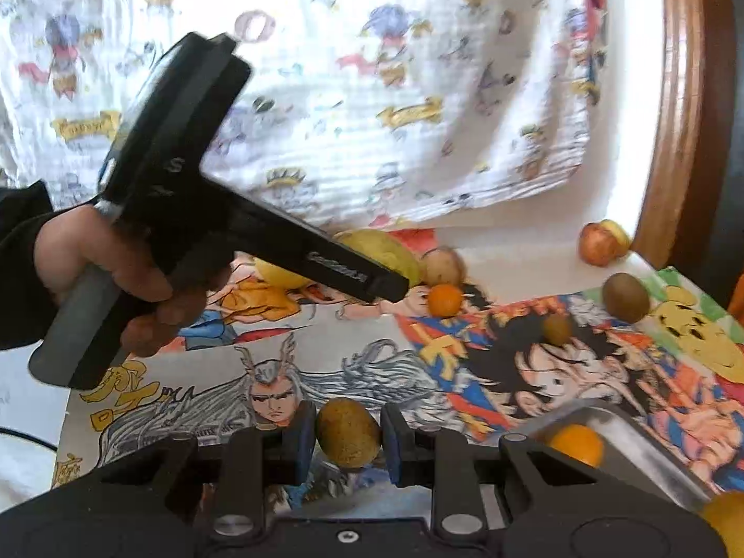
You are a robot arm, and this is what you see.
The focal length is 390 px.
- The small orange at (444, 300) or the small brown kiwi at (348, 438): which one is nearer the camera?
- the small brown kiwi
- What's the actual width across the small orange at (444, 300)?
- 1.3 inches
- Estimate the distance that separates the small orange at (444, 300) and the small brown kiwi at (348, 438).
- 9.0 inches
